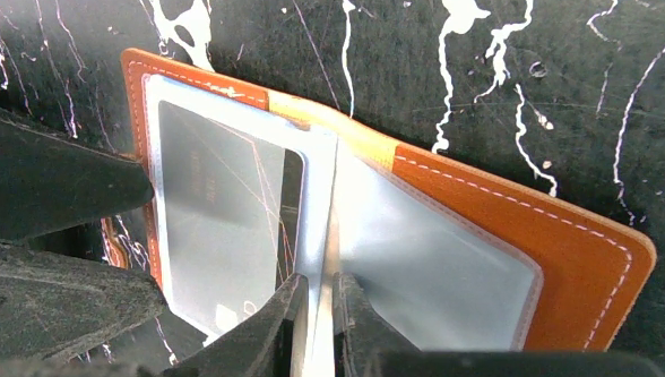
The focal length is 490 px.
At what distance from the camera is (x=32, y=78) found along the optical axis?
0.24 metres

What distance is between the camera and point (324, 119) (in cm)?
12.8

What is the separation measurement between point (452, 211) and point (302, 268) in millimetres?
53

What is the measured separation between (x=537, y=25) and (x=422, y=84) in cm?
2.8

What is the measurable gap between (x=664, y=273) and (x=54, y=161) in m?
0.16

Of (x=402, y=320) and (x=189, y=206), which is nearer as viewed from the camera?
(x=402, y=320)

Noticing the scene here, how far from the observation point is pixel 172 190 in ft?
0.54

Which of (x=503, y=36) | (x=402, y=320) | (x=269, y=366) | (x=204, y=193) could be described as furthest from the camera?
(x=204, y=193)

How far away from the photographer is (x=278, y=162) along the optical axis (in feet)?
0.44

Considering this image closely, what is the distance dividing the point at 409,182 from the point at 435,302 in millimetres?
31

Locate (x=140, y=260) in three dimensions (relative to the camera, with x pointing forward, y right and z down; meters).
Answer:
(0.234, -0.092, 0.035)

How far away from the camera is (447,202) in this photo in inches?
4.38

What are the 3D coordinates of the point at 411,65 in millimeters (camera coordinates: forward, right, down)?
(115, 18, -28)

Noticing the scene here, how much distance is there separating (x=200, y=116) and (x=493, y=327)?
0.322ft

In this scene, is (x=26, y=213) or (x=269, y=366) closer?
(x=269, y=366)

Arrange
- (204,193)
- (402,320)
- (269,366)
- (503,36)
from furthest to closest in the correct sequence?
(204,193), (402,320), (503,36), (269,366)

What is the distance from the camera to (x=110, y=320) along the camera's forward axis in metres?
0.12

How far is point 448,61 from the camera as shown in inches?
4.31

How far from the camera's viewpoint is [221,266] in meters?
0.16

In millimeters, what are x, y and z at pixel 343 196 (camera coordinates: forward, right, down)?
(131, 3, 2)

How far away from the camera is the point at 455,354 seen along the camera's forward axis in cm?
3.3

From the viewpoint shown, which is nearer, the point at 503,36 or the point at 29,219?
the point at 503,36

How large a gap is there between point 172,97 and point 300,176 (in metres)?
0.05
